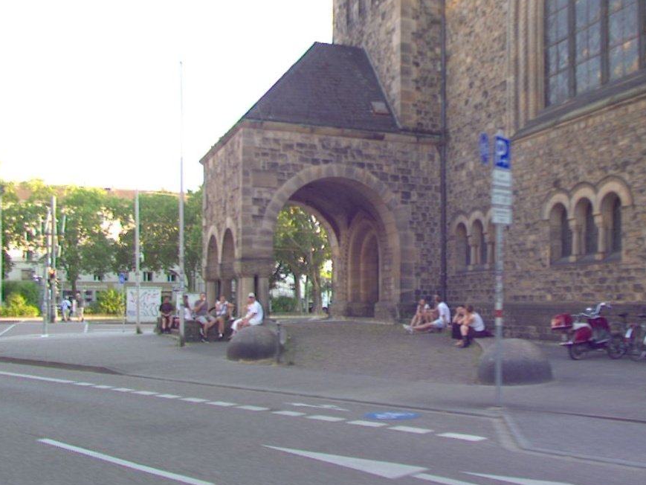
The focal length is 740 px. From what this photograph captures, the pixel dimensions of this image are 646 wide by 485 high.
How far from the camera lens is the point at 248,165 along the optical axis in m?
23.5

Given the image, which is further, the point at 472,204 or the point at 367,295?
the point at 367,295

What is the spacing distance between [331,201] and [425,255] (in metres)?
5.18

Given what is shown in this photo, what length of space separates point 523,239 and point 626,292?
449 centimetres

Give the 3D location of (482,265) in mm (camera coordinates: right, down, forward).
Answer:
(5230, 734, 23685)

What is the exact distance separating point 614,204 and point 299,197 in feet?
46.9

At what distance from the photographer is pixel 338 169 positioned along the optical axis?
2448cm

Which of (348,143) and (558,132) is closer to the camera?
(558,132)

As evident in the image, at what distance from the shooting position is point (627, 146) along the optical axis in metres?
17.1

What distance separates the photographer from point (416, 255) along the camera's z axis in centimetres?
2514

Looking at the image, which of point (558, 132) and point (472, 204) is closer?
point (558, 132)

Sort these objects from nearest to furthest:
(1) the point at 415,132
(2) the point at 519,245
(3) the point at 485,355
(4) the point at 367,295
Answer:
(3) the point at 485,355 < (2) the point at 519,245 < (1) the point at 415,132 < (4) the point at 367,295

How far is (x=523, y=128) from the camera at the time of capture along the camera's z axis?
21673mm

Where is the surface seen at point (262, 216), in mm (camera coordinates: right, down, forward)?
(-1844, -783, 23509)

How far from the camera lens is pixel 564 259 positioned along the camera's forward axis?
1963cm

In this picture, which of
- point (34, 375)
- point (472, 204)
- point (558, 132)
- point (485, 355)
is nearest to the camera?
point (485, 355)

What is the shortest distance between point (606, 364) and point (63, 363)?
1220 cm

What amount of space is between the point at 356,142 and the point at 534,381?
14.3 m

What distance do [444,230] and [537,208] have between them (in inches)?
213

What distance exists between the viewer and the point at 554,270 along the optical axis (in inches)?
768

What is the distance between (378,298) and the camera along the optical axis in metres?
26.7

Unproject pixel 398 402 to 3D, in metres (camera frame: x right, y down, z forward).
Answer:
(1.09, 2.21, 10.44)

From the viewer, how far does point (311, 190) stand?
27.9m
